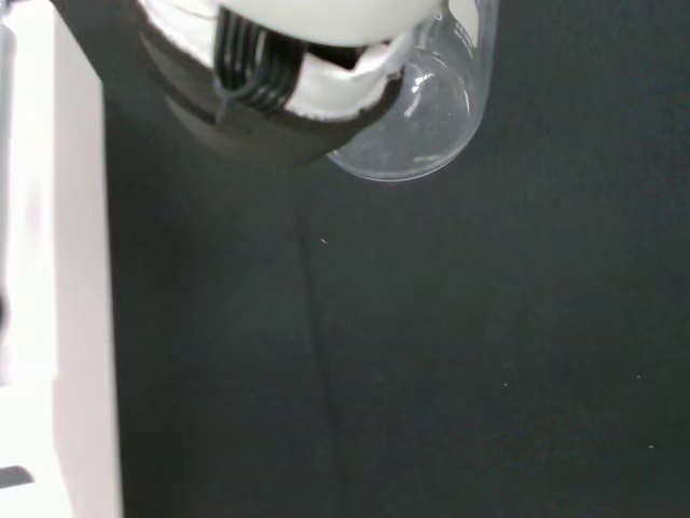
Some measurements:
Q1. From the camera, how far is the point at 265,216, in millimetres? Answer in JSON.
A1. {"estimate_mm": 276}

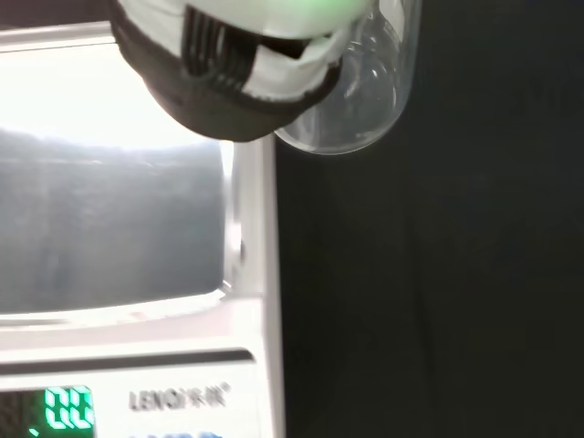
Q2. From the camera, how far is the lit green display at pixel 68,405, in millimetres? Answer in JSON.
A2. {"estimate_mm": 259}

